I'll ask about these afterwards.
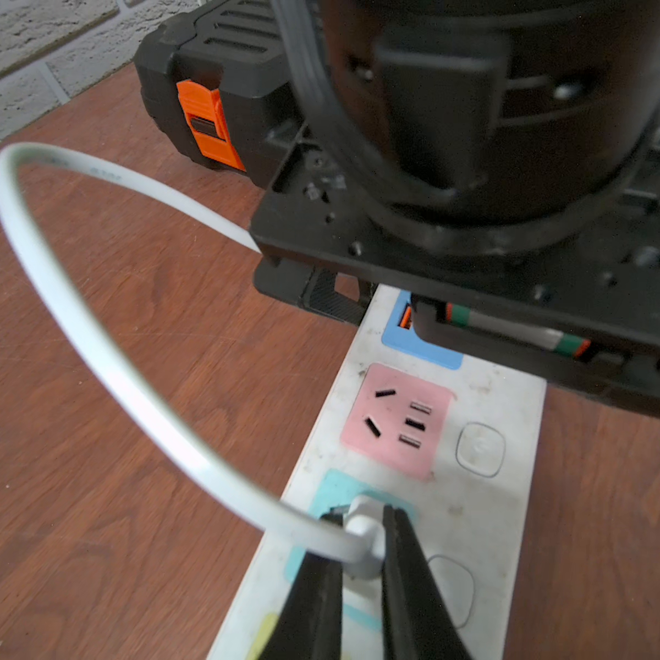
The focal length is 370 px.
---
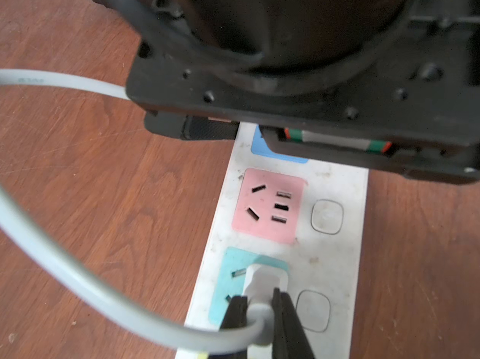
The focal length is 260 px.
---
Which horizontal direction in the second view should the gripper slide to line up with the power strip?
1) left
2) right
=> 2
